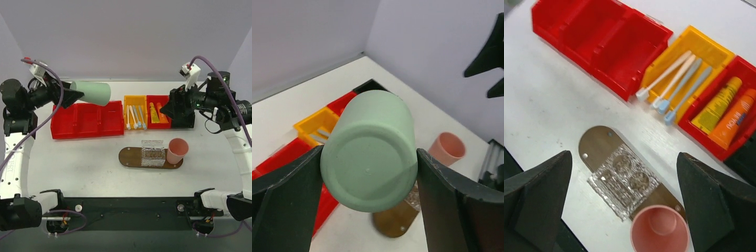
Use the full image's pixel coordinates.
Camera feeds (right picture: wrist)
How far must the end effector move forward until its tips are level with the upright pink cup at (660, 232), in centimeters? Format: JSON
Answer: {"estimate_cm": 2.9}
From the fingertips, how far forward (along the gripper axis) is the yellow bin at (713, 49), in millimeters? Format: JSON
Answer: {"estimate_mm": 345}
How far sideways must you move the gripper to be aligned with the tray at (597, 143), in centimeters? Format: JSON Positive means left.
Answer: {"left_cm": 6.8}
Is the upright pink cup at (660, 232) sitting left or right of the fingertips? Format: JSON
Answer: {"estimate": "right"}
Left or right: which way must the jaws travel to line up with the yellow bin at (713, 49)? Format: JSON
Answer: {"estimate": "right"}
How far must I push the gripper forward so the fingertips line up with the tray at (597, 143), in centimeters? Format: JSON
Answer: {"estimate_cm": 22.0}
